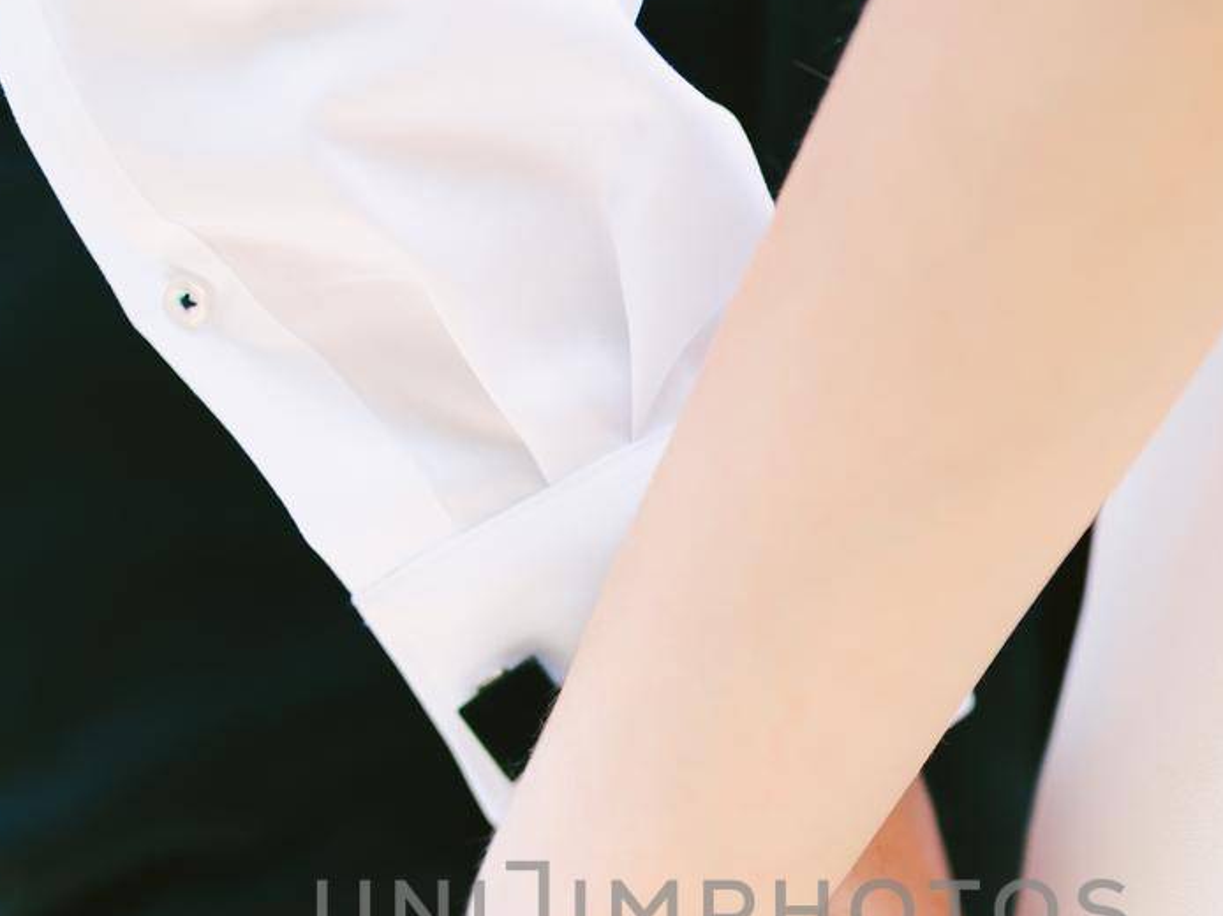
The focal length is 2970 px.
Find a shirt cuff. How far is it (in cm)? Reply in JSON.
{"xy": [506, 599], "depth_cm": 56.7}
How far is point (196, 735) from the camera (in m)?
0.601
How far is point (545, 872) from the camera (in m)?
0.516
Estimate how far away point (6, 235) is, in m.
0.611
